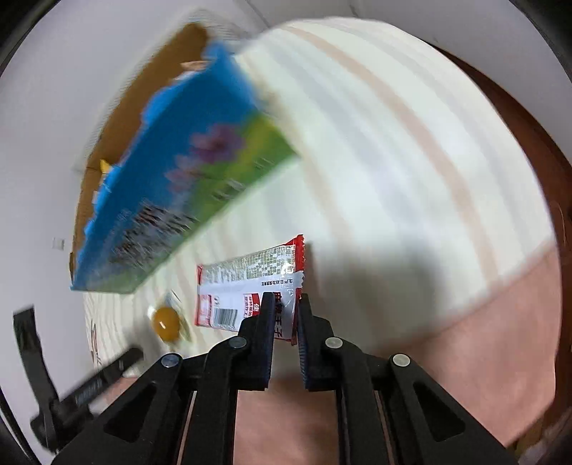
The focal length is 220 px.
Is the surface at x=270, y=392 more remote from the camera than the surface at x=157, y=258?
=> no
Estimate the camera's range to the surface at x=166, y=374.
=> about 2.1 inches
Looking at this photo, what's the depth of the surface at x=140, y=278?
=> about 8.1 inches
